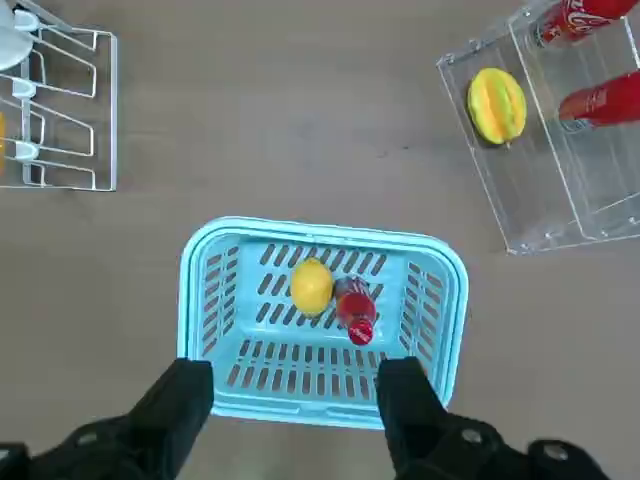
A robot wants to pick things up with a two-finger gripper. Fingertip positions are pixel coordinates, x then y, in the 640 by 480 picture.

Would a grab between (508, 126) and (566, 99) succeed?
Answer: No

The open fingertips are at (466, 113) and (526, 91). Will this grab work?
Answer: Yes

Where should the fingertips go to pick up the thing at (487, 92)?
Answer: [[467, 120], [525, 90]]

